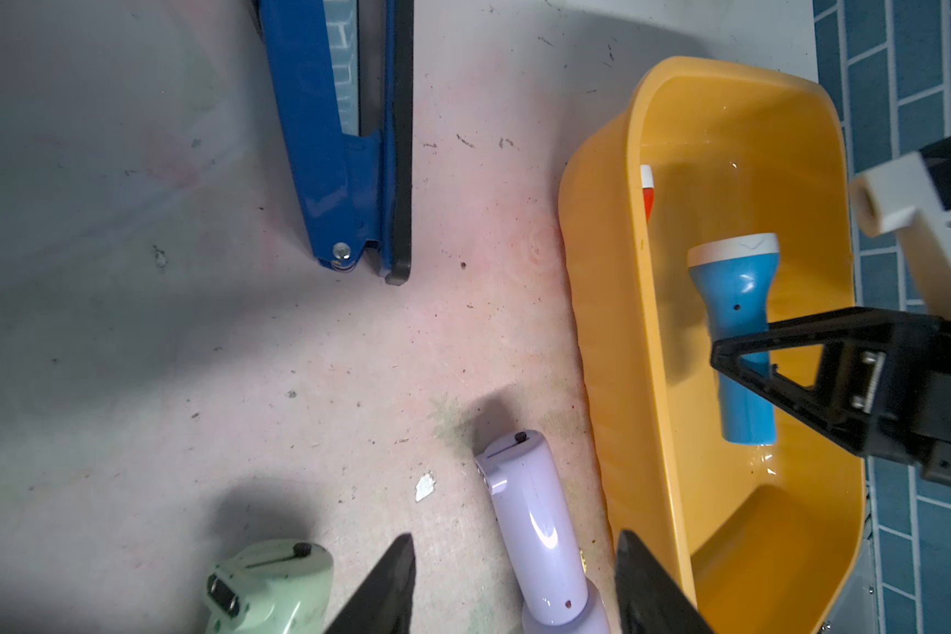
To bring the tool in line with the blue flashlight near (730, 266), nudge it right.
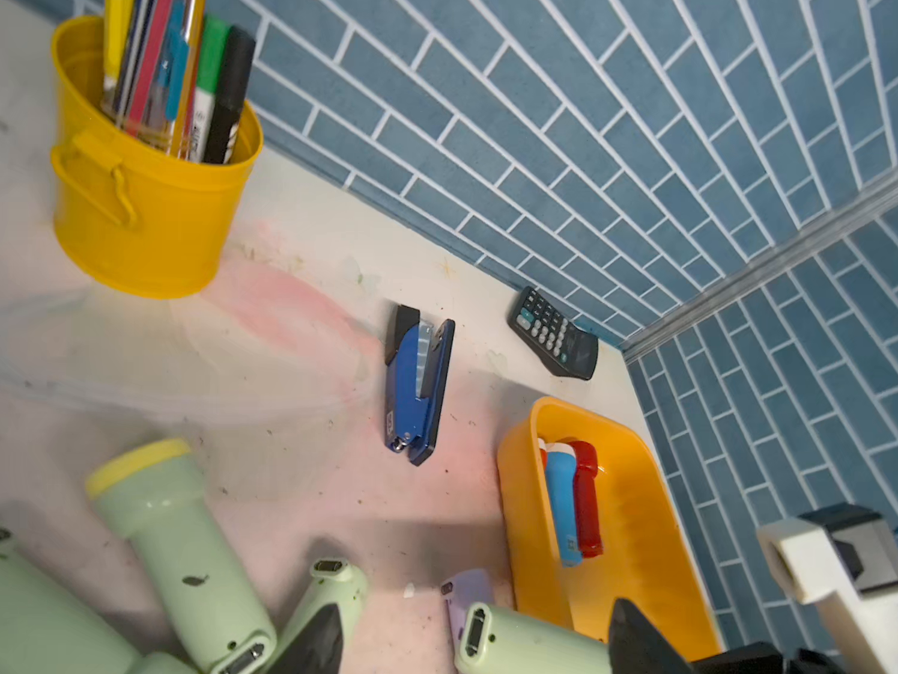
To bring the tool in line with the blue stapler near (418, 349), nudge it left.
